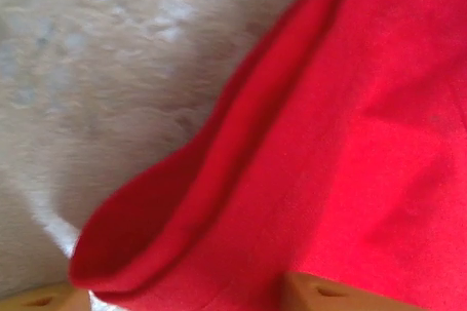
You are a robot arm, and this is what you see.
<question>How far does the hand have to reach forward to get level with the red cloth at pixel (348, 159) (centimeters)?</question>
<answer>Looks like 1.5cm.</answer>
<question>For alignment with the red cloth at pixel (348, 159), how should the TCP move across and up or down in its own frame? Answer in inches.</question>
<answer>The gripper should go 1.6in to the right and 1.1in up.</answer>
